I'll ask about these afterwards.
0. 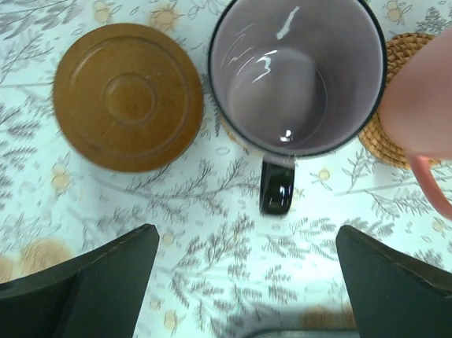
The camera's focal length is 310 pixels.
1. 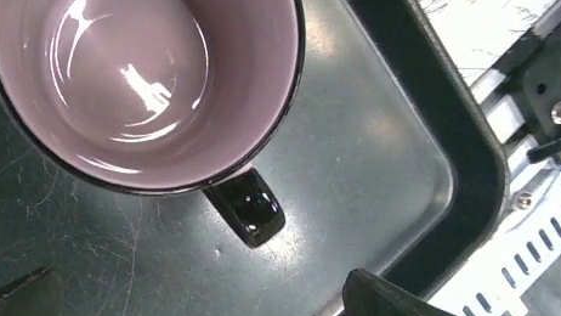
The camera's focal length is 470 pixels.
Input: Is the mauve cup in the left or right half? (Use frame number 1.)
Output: Left
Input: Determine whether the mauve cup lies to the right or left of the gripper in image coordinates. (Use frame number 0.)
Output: Right
